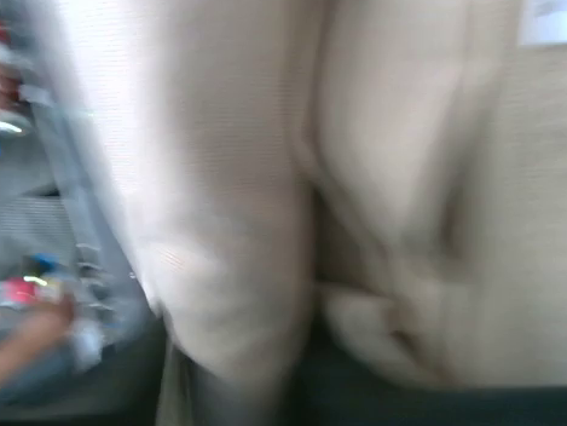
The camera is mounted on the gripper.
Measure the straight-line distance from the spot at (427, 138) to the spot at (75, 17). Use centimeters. 5.7 cm
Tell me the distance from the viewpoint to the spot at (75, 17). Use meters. 0.069 m
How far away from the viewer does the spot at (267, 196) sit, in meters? 0.083 m
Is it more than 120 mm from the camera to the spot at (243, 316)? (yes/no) no
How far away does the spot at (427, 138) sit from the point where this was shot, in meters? 0.079 m
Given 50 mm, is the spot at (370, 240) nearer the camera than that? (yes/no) no
